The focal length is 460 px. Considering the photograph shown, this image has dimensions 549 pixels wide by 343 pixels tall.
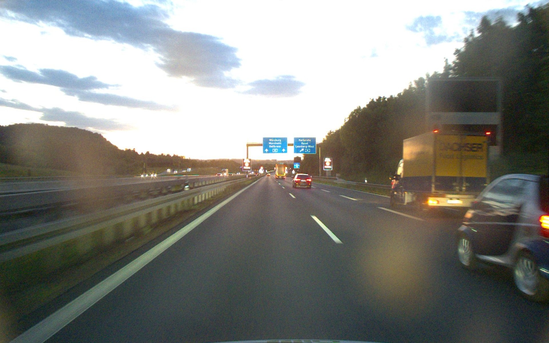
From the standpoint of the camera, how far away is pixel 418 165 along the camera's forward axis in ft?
59.3

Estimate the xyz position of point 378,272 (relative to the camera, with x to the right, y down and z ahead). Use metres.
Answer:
(1.51, 1.51, 7.04)

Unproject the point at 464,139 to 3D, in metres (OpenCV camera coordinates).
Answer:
(6.30, -0.94, 15.65)

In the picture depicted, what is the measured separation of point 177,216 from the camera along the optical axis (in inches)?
606

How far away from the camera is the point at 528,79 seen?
32104 mm

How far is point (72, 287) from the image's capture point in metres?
6.14

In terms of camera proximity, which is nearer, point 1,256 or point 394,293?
point 1,256

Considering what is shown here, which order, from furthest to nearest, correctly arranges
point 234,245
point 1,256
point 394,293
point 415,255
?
point 234,245 → point 415,255 → point 394,293 → point 1,256

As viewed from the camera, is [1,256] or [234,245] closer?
[1,256]

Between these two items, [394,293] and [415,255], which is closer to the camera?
[394,293]

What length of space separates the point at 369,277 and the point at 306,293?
1352mm

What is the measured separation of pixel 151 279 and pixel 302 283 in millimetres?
2089

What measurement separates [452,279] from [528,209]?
1382 millimetres

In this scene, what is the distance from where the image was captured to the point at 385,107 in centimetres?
7399

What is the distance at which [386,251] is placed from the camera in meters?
9.09

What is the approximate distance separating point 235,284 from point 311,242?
4022 mm

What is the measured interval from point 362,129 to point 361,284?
67993mm

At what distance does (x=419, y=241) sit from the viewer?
10333 millimetres

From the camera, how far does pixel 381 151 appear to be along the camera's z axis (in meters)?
62.4

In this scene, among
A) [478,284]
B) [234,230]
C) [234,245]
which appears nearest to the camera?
[478,284]

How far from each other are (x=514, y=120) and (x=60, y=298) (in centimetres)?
3629

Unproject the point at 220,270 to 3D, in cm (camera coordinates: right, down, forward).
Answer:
(-89, 148, 701)

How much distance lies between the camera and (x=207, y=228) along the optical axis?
1215 centimetres
